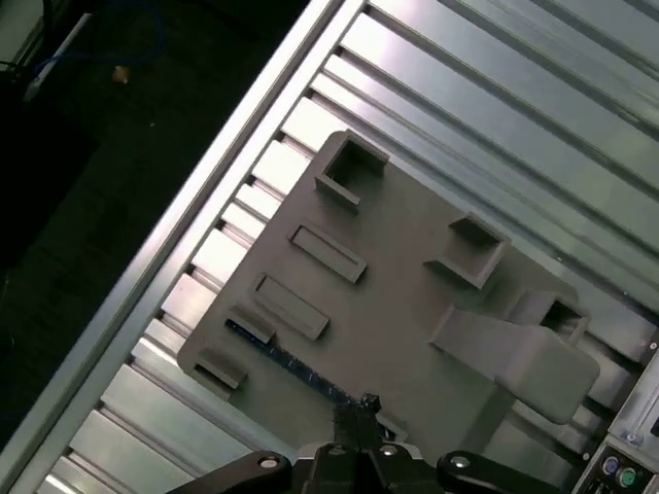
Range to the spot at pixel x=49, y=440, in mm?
292 mm, roughly.
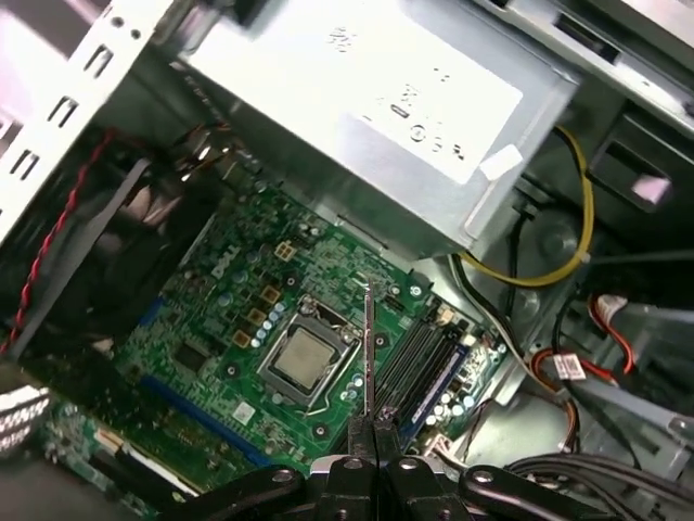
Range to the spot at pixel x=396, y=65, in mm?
164 mm, roughly.
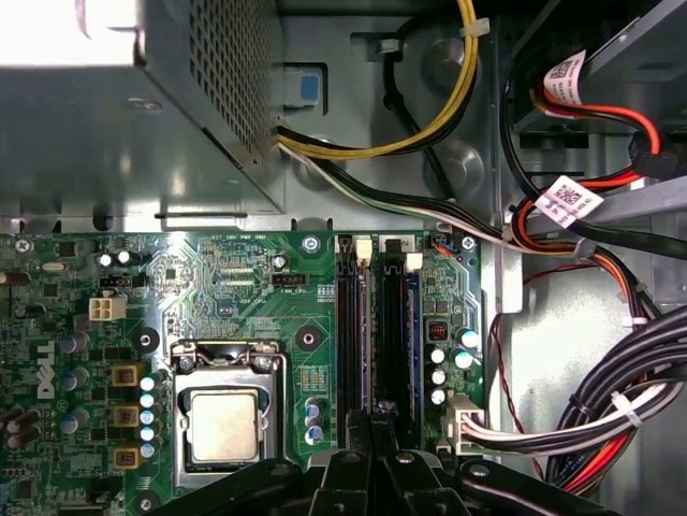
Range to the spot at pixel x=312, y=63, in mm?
211 mm, roughly.
